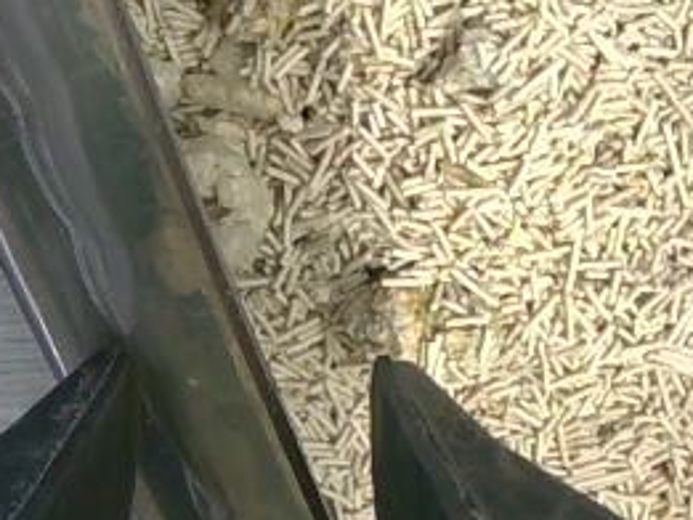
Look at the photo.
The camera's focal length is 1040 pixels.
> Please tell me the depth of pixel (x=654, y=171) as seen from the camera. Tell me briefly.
In camera coordinates, pixel (x=654, y=171) has a depth of 8.2in.
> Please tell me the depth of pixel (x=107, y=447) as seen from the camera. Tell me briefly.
In camera coordinates, pixel (x=107, y=447) has a depth of 4.6in.
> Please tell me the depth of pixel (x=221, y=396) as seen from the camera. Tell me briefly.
In camera coordinates, pixel (x=221, y=396) has a depth of 4.9in.
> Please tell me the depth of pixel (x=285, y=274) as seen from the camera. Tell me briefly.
In camera coordinates, pixel (x=285, y=274) has a depth of 8.1in.
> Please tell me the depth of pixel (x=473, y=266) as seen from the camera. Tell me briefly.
In camera coordinates, pixel (x=473, y=266) has a depth of 8.1in.
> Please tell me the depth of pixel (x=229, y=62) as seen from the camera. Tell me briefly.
In camera coordinates, pixel (x=229, y=62) has a depth of 7.5in.
